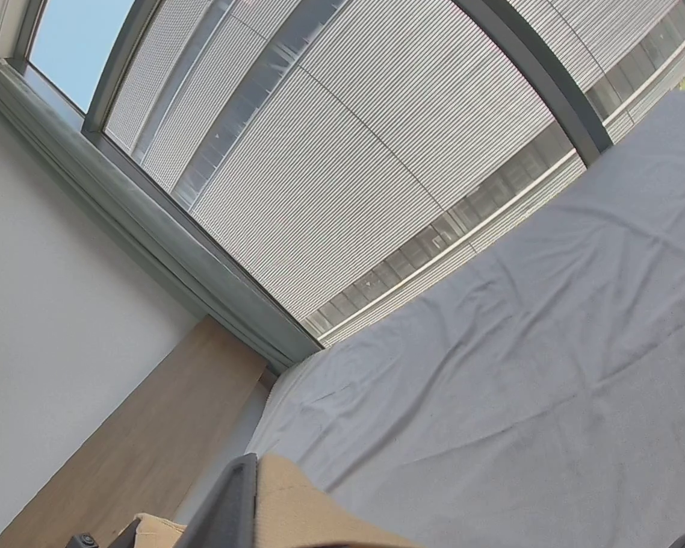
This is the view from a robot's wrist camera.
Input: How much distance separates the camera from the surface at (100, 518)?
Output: Approximately 57.9 centimeters.
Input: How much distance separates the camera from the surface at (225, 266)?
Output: Approximately 130.3 centimeters.
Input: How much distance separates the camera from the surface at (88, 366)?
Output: Approximately 87.8 centimeters.
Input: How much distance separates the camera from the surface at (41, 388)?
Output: Approximately 69.4 centimeters.
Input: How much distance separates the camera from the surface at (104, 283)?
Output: Approximately 113.4 centimeters.
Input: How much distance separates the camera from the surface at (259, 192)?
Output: Approximately 127.5 centimeters.
